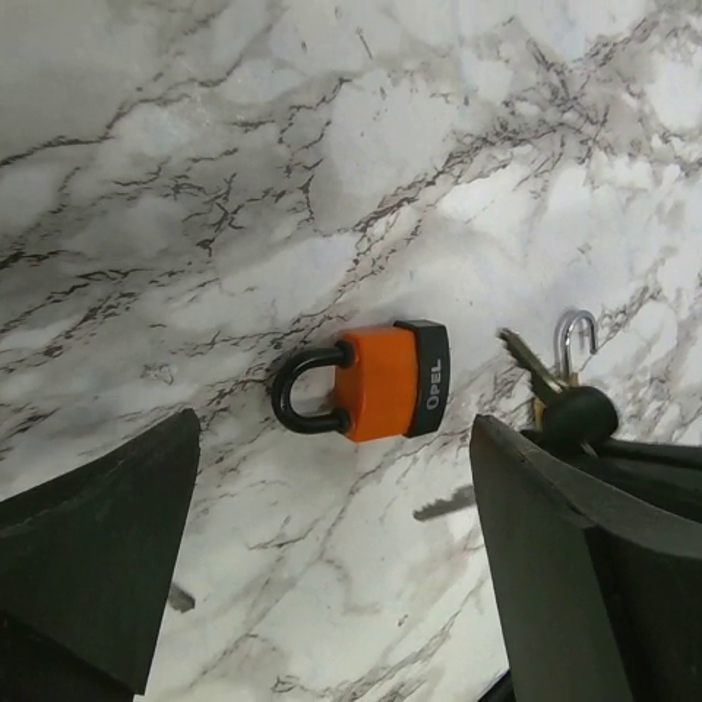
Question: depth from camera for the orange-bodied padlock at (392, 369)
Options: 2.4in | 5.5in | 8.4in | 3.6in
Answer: 8.4in

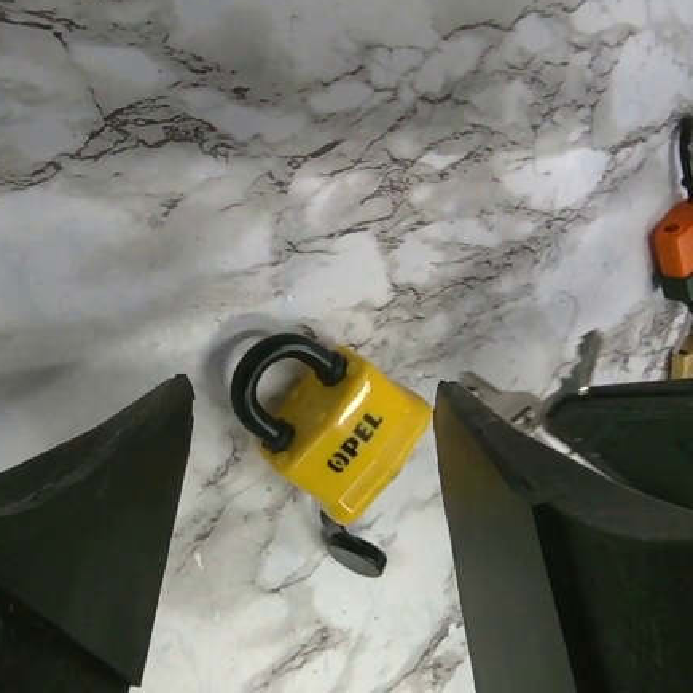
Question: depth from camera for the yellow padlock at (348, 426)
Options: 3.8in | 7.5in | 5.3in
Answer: 7.5in

